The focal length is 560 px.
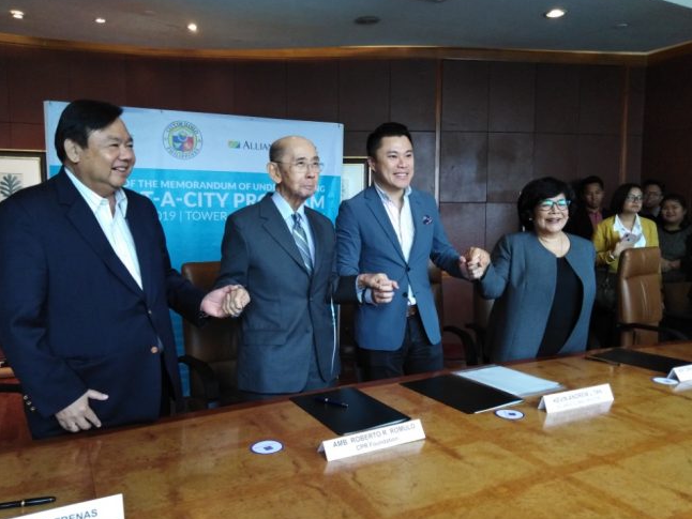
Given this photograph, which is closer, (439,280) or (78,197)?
(78,197)

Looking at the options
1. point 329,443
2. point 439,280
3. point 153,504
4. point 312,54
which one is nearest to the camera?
point 153,504

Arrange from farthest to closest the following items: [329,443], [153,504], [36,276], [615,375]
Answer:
[615,375] > [36,276] > [329,443] > [153,504]

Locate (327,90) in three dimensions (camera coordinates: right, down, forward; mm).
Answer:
(-194, -1747, 5810)

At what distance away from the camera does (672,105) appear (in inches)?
232

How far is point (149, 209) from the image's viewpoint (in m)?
1.98

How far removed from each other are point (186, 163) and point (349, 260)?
1.97 meters

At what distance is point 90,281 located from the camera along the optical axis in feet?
5.50

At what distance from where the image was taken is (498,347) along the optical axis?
257cm

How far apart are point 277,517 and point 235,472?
201 mm

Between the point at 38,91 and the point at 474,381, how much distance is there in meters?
5.19

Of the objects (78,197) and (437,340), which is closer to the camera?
(78,197)

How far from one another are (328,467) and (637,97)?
6331 millimetres

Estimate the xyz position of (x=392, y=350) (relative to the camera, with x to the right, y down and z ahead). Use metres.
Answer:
(0.20, 0.40, 2.44)

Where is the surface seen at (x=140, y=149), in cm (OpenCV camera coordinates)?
(-137, -74, 374)

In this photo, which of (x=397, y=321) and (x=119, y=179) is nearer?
(x=119, y=179)

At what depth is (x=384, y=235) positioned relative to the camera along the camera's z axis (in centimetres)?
249

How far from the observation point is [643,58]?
608cm

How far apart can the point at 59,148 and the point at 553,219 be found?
6.51 feet

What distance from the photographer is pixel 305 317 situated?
2.09m

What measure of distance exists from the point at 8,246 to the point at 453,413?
1329 millimetres

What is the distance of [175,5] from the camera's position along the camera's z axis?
438 centimetres

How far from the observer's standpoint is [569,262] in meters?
2.55
